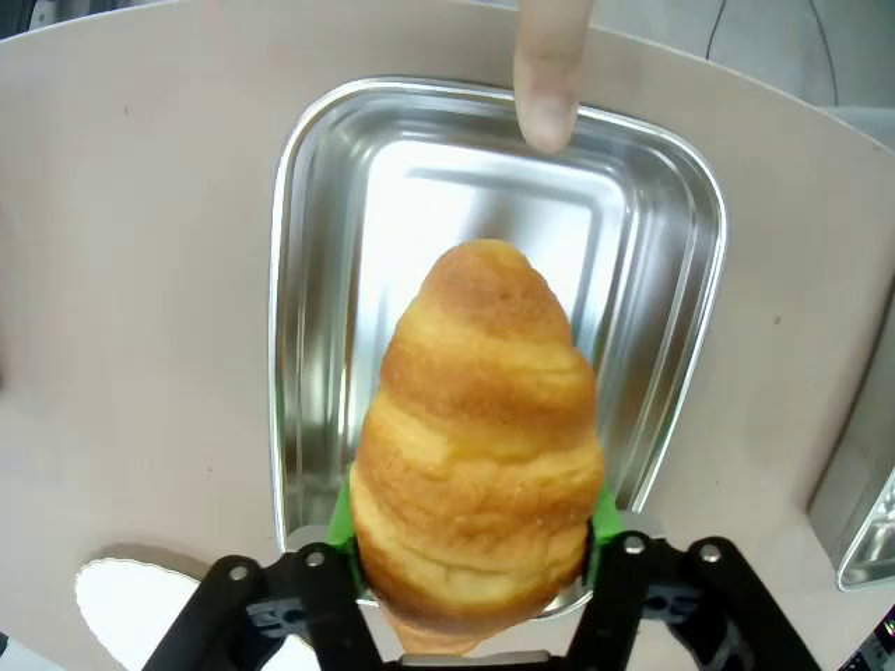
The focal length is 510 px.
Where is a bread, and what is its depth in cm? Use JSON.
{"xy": [477, 474], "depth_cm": 9.3}
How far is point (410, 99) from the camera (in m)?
0.123
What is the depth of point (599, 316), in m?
0.191
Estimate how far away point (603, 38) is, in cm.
15.5
